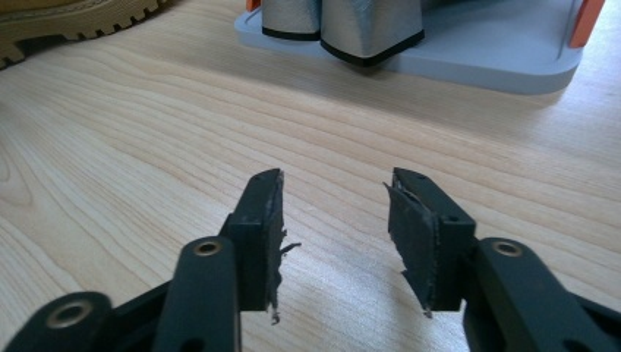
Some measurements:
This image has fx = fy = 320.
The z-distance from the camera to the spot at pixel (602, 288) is 10.8 centimeters.
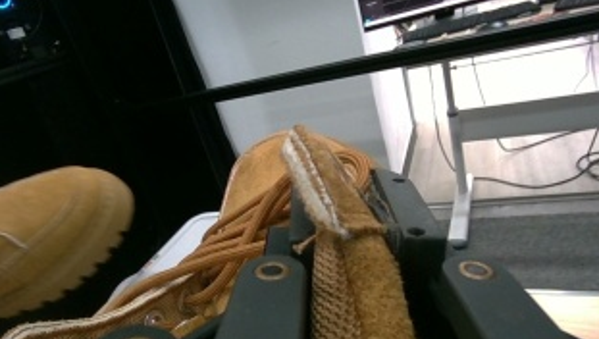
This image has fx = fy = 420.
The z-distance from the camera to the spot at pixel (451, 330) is 6.8 centimeters.
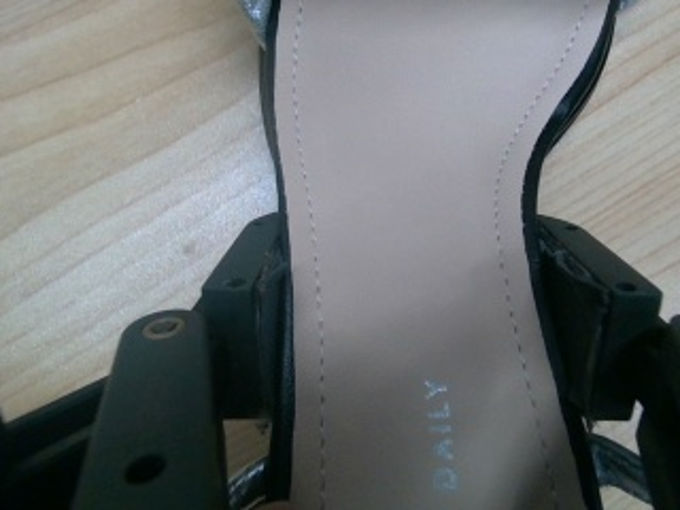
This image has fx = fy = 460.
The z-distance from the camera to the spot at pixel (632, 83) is 12.0 centimeters.
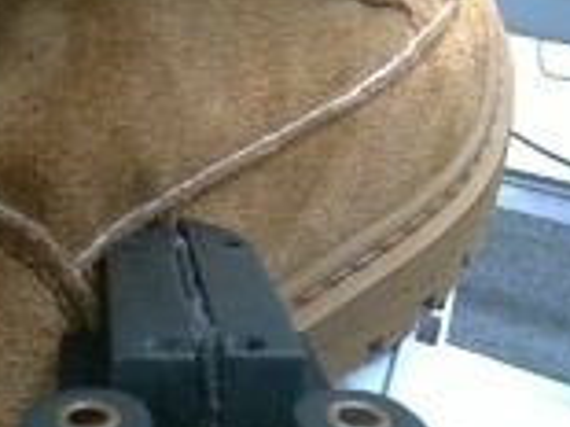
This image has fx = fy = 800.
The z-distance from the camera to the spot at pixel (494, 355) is 131.8 centimeters.
